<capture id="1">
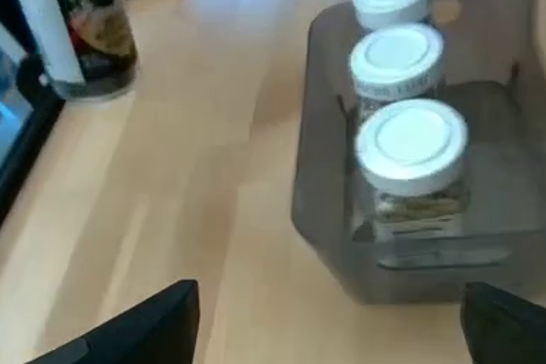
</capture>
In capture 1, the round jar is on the right.
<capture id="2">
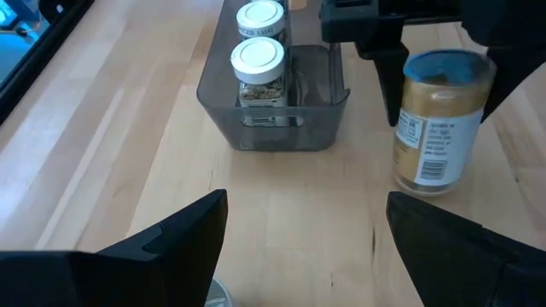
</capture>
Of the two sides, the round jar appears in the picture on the right.
